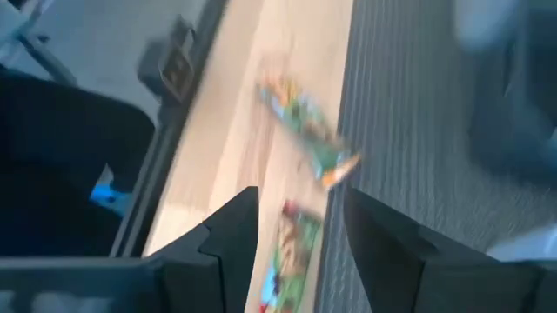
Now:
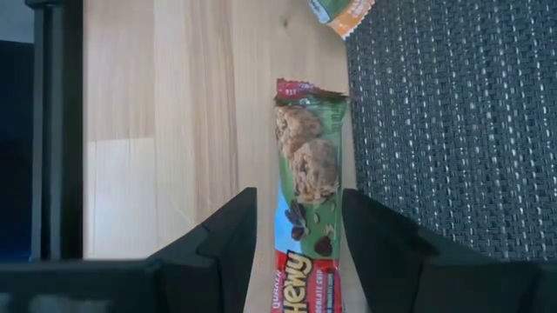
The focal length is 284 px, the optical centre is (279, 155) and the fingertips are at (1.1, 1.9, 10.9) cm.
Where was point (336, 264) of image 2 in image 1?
out of view
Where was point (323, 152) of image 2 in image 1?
[301, 249]
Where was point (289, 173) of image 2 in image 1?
[279, 256]
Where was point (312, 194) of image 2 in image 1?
[290, 270]
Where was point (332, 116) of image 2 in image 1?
[310, 230]
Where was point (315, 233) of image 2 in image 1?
[286, 294]
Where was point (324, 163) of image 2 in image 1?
[300, 255]
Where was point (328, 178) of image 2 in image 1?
[301, 263]
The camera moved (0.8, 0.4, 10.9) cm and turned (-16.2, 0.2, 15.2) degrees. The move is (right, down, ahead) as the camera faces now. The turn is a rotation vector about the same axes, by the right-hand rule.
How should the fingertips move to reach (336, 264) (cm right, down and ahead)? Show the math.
Match in image 1: out of view, so can't triangulate
Estimated depth: about 11.8 cm
Right of the camera = (x - centre x) * depth / focal length = (336 - 279) * 11.8 / 284 = 2.4 cm
Down from the camera = (y - centre y) * depth / focal length = (264 - 155) * 11.8 / 284 = 4.5 cm
Offset = (right, down, depth) - fingertips = (2.4, 4.5, 11.8) - (1.1, 1.9, 10.9) = (1.3, 2.6, 0.9) cm
Between the fingers? no
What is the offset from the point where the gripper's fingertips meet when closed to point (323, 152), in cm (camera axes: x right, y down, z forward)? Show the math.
Match in image 1: (301, 249)
Lens distortion: small, but the point shifts too little to triangulate reliably
Estimated depth: about 12.3 cm
Right of the camera = (x - centre x) * depth / focal length = (323 - 279) * 12.3 / 284 = 1.9 cm
Down from the camera = (y - centre y) * depth / focal length = (152 - 155) * 12.3 / 284 = -0.1 cm
Offset = (right, down, depth) - fingertips = (1.9, -0.1, 12.3) - (1.1, 1.9, 10.9) = (0.8, -2.0, 1.4) cm
Between the fingers? no
